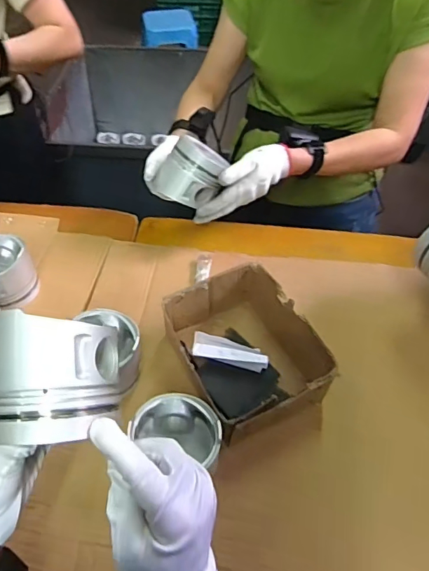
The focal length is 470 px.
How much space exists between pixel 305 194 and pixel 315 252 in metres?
0.202

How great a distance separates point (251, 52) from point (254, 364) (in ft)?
2.056

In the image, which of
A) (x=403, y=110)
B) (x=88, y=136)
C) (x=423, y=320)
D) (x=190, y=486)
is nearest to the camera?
(x=190, y=486)

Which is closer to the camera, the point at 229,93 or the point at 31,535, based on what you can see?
the point at 31,535

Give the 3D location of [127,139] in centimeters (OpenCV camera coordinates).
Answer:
(-39.7, -66.1, 207.3)

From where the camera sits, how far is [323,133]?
920 millimetres

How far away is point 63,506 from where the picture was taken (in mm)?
536

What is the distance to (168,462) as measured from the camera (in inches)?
12.97

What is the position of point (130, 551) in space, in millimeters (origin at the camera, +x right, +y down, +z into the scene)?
(-57, 176, 308)

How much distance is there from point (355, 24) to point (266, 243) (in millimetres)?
382

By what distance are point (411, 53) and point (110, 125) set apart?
152.0cm

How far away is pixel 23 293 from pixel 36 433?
426 millimetres

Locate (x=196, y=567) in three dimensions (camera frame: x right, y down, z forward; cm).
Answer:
(-1.4, 19.3, 32.3)

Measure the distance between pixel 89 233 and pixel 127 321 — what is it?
0.944ft

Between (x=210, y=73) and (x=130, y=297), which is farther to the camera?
(x=210, y=73)

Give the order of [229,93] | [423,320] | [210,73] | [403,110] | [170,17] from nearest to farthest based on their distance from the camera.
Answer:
[423,320] < [403,110] < [210,73] < [229,93] < [170,17]

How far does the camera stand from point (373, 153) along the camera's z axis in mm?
840

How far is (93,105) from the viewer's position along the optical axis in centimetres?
200.8

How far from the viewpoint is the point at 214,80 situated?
37.57 inches

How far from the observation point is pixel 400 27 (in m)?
0.787

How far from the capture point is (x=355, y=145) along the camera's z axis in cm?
82.3

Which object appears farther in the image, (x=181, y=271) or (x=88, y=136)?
(x=88, y=136)

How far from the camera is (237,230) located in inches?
32.87
